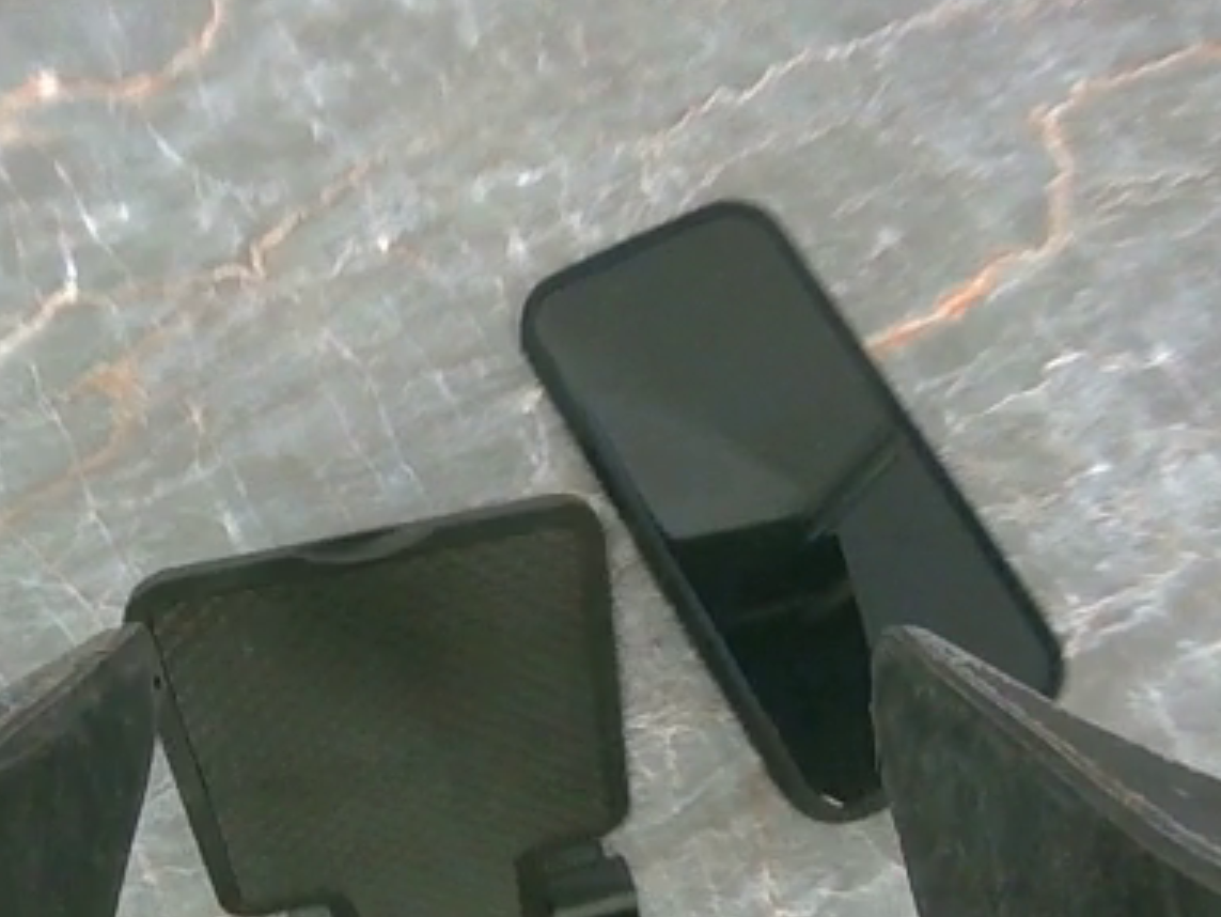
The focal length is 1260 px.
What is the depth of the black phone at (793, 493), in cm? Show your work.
Actual size ≈ 7.4 cm
Edges: (658, 575), (911, 424)
Size in the image = √((911 − 658)² + (575 − 424)²) = 295 px
Depth = focal length × actual size ÷ size in the image = 1260 × 7.4 ÷ 295 = 31.6 cm
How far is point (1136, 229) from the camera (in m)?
0.346
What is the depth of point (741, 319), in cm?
31.7
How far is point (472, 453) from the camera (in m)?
0.313
